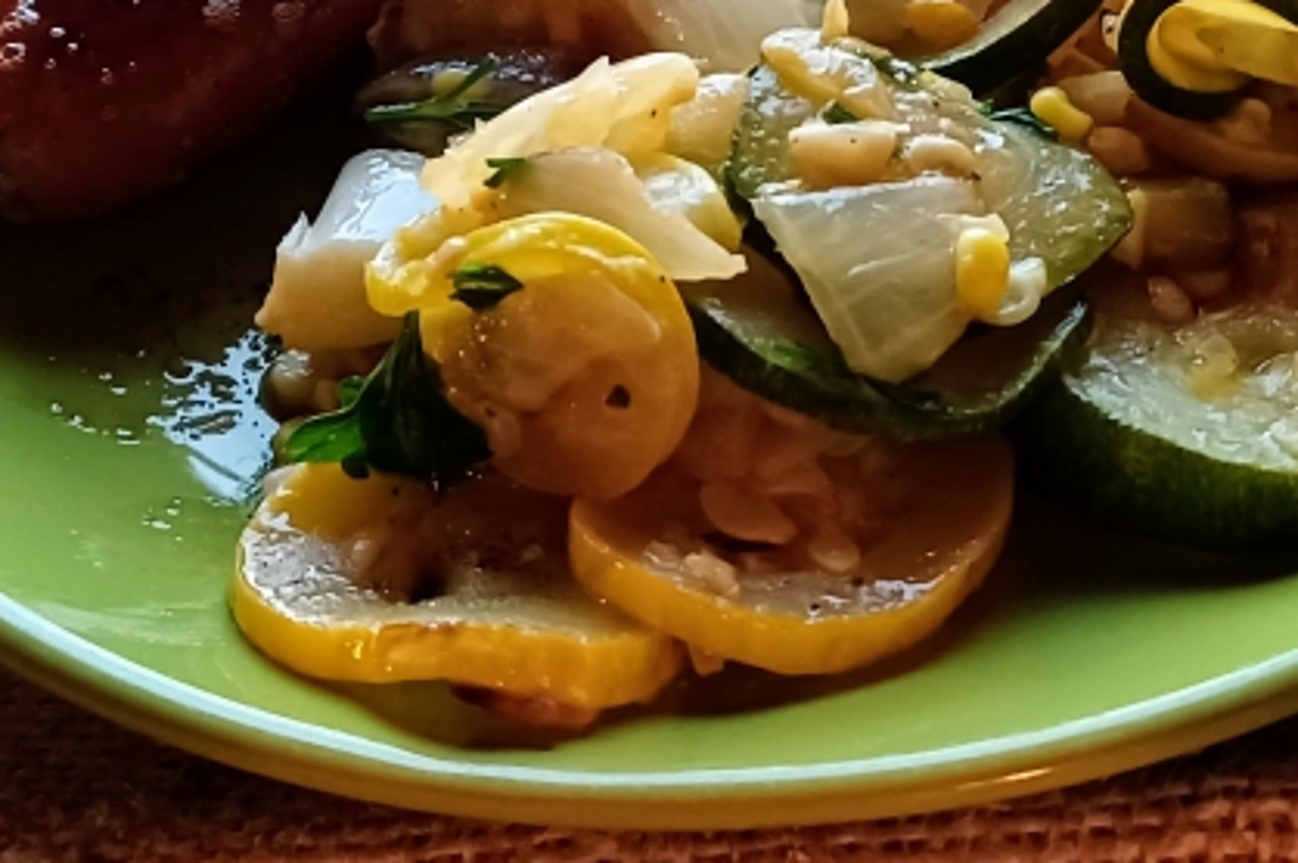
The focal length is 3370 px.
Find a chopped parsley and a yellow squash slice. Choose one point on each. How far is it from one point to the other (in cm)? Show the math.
Chopped parsley: at (395, 423), depth ~ 34.8 cm
Yellow squash slice: at (436, 594), depth ~ 34.3 cm
Gap in the image plane ~ 1.7 cm
Depth gap = 34.8 - 34.3 = 0.5 cm
Straight-line distance = sqrt(gap in the image plane**2 + depth gap**2) = sqrt(1.7**2 + 0.5**2) = 1.8 cm
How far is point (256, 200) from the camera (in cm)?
41.4
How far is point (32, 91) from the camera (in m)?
0.389
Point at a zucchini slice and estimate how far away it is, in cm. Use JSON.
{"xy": [1004, 153], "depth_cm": 35.3}
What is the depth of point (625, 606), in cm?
33.4
